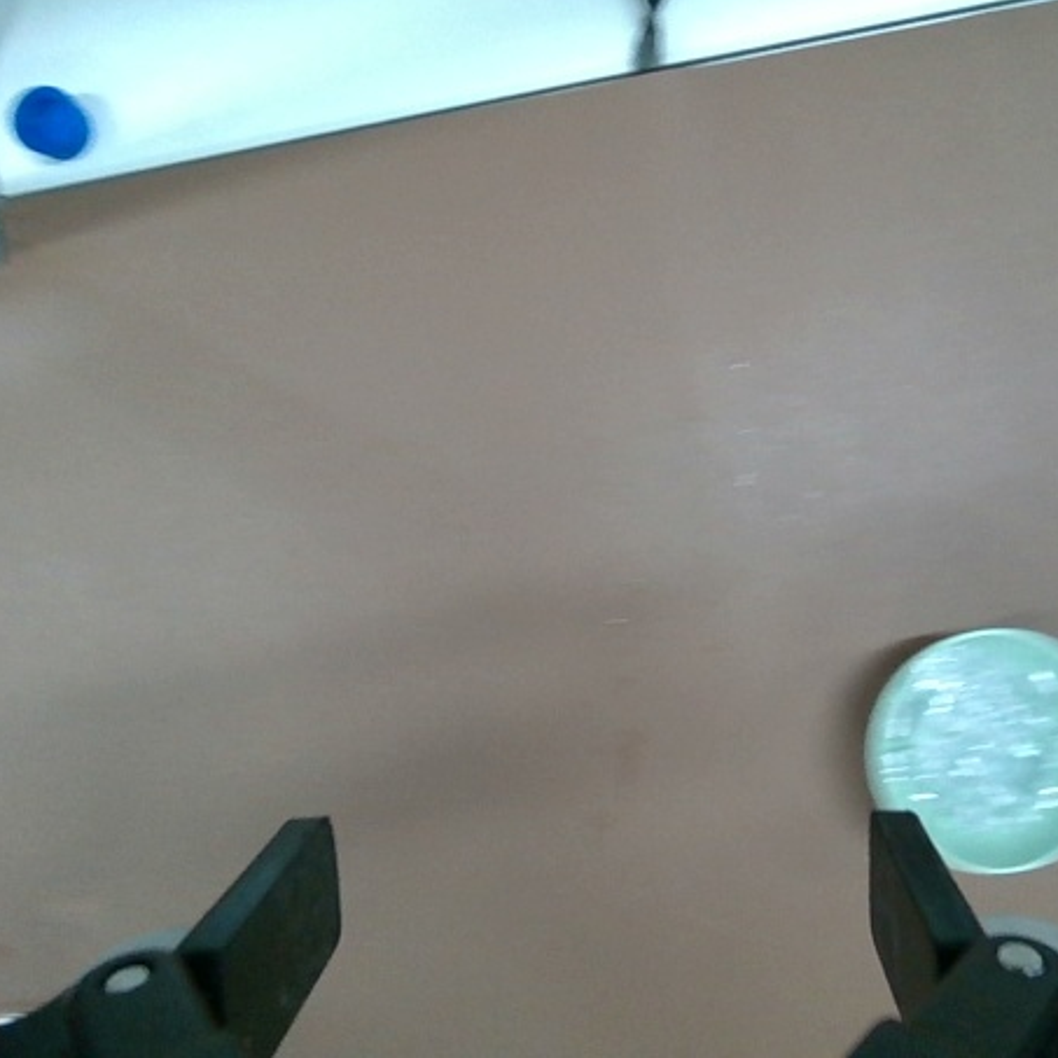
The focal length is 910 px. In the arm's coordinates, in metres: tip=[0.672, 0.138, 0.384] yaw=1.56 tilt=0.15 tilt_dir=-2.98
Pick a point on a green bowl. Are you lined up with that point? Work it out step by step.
Green bowl: pixel (998, 729)
Where the gripper would land: (658, 622)
Offset right in the image ≈ 0.198 m
Offset up in the image ≈ -0.062 m
Image right, in the arm's axes = (cos(yaw), sin(yaw)) = (cos(1.56), sin(1.56)) = (0.011, 1.000)
Image up, in the arm's axes = (-sin(yaw), cos(yaw)) = (-1.000, 0.011)
Move = offset right * image right + offset up * image up = 0.198 * (0.011, 1.000) + (-0.062) * (-1.000, 0.011) = (0.064, 0.197) m
Goal = tip + move = (0.672, 0.138) + (0.064, 0.197) = (0.736, 0.335) m
Length of the move = sqrt(0.064^2 + 0.197^2) = 0.207 m
Lined up (within 0.02 m)? 0.207 >= 0.02, so no
